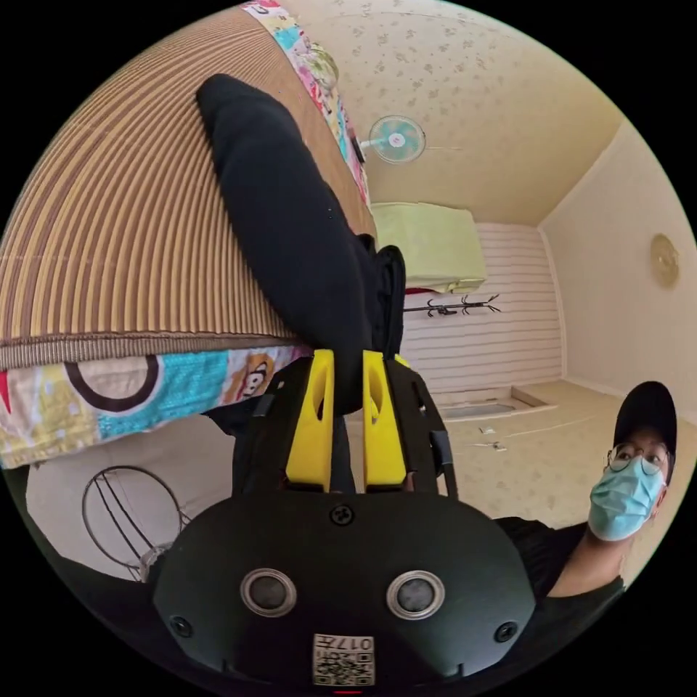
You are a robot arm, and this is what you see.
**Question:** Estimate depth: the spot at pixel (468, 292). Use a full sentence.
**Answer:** Seen from the camera, the spot at pixel (468, 292) lies at a depth of 2.61 metres.

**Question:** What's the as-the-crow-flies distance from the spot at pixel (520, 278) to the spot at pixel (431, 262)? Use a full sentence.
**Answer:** The distance of the spot at pixel (520, 278) from the spot at pixel (431, 262) is about 1.60 metres.

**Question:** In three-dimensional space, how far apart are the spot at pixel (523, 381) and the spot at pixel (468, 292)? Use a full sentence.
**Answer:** The actual distance between the spot at pixel (523, 381) and the spot at pixel (468, 292) is close to 1.62 metres.

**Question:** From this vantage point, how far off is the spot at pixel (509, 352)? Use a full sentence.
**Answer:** The camera is separated from the spot at pixel (509, 352) by 2.53 metres.

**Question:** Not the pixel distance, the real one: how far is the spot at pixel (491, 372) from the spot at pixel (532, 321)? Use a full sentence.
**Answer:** The spot at pixel (532, 321) lies at a distance from the spot at pixel (491, 372) of about 1.08 metres.

